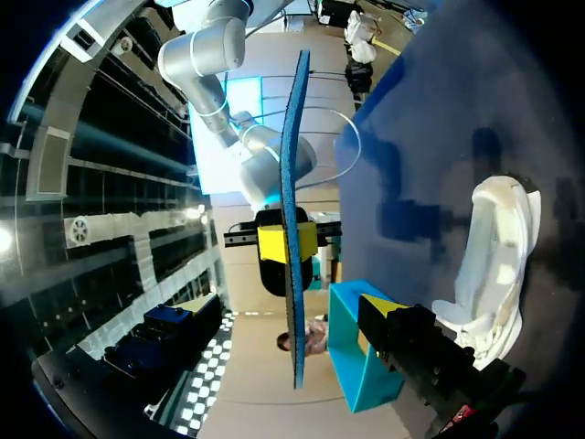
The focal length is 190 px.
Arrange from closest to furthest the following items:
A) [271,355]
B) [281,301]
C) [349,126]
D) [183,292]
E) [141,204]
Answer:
[349,126]
[271,355]
[281,301]
[141,204]
[183,292]

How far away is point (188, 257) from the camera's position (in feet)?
21.73

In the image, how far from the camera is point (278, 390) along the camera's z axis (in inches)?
58.15

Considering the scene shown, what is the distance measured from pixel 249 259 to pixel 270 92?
6.819 feet

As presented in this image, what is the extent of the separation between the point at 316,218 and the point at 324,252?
36.4 cm

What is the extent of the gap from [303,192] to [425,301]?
1.91 metres

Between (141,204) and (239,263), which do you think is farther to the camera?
(141,204)

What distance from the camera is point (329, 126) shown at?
2026 mm

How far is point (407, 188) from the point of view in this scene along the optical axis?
0.40 m

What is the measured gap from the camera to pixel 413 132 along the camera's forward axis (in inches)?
13.21

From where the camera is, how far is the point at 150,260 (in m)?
4.61

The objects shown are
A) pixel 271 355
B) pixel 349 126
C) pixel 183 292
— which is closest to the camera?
pixel 349 126

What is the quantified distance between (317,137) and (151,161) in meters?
5.27

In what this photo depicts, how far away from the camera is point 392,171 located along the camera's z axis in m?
0.46

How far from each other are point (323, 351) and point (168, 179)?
648.8 centimetres

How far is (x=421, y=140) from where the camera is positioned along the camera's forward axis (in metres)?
0.32

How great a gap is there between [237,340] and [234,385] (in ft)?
2.38

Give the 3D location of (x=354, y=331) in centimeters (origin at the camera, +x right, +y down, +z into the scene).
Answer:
(26.0, 44.1, 67.6)

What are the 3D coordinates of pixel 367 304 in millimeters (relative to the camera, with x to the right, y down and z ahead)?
(41, 43, 91)

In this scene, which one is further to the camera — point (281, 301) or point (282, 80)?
point (281, 301)

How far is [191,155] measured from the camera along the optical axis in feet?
21.47

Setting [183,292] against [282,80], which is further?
[183,292]

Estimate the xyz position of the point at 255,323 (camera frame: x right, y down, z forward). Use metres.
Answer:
(-0.502, 1.413, 2.471)
